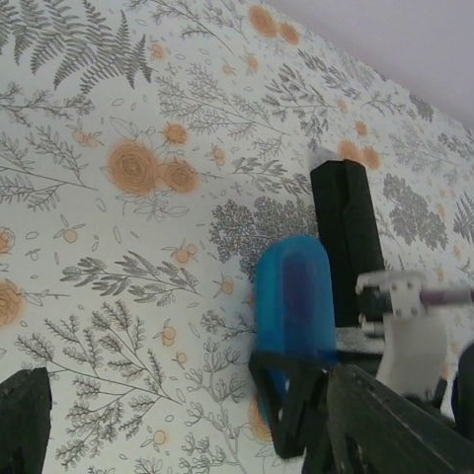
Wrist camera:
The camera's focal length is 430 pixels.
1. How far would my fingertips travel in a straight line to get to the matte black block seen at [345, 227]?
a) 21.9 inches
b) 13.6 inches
b) 13.6 inches
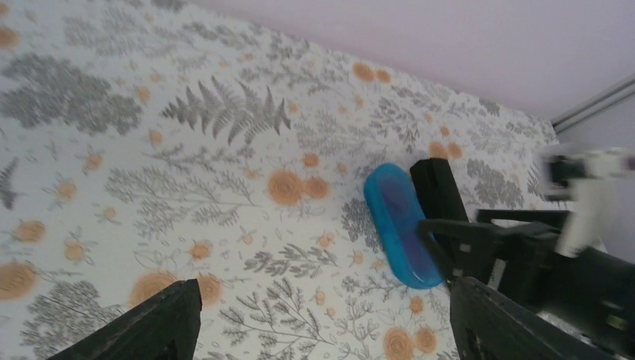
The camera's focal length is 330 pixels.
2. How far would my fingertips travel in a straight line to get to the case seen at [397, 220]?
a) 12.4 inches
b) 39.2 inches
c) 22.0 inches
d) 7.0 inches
a) 12.4 inches
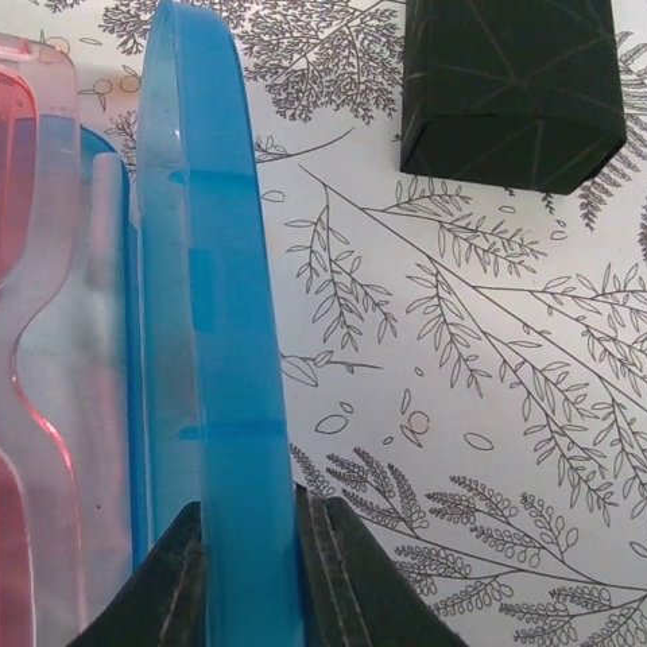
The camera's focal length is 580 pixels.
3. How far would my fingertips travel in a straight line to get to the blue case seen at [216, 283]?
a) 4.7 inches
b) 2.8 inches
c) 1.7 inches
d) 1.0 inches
c) 1.7 inches
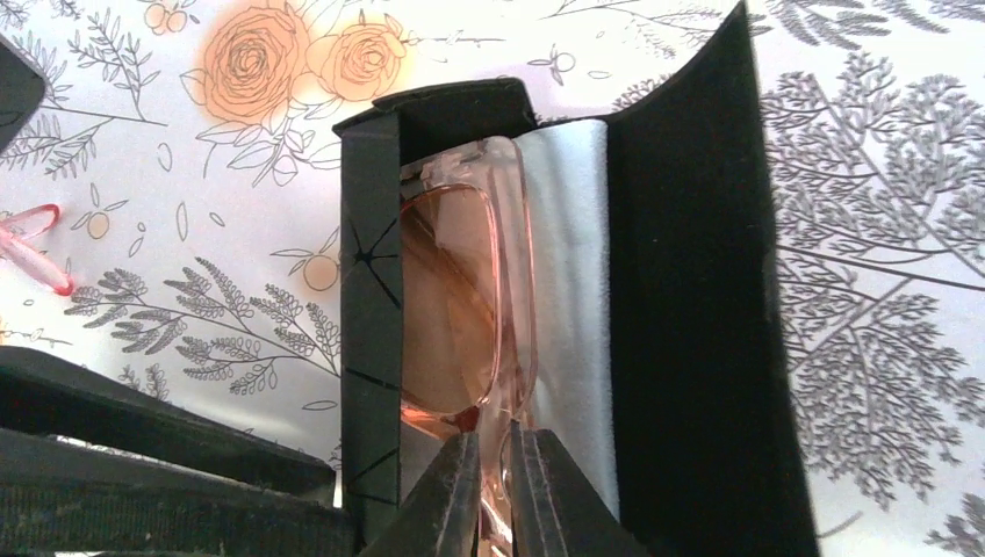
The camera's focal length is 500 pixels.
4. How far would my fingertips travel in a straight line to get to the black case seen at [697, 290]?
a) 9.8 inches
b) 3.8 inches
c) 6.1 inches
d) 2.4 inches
d) 2.4 inches
